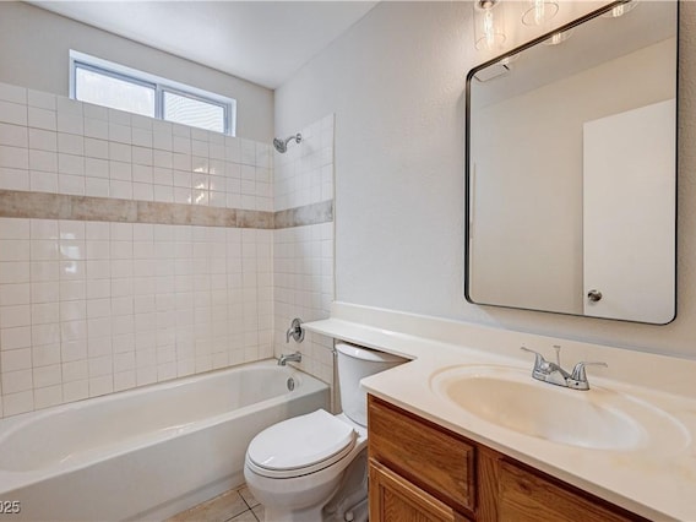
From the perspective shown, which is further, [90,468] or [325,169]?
[325,169]

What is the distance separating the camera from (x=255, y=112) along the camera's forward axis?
263 cm

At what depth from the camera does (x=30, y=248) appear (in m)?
1.78

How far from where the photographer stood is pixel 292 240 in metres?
2.49

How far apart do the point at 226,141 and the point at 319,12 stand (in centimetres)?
109

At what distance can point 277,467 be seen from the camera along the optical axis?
128cm

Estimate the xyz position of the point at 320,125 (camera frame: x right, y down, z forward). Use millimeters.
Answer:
(-183, -892, 2199)

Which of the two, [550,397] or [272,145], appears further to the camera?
[272,145]

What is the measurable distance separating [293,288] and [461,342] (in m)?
1.41

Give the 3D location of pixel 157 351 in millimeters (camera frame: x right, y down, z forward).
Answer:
(-1256, 594, 2178)

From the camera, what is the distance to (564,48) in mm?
1150

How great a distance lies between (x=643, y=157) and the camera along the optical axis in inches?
38.7

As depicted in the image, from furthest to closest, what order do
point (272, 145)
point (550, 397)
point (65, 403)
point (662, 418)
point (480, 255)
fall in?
1. point (272, 145)
2. point (65, 403)
3. point (480, 255)
4. point (550, 397)
5. point (662, 418)

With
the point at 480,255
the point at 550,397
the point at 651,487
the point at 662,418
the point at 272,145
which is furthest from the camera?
the point at 272,145

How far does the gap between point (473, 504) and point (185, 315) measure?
6.79ft

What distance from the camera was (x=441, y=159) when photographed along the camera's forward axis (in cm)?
150

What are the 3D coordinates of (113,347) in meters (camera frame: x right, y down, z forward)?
(-1.44, 0.53, 2.03)

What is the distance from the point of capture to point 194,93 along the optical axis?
2.40 m

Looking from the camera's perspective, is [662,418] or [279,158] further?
[279,158]

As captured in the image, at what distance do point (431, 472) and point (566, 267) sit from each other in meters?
0.79

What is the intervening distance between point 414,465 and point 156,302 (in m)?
1.93

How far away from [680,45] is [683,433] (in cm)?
102

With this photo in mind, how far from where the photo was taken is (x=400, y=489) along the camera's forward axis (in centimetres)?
98
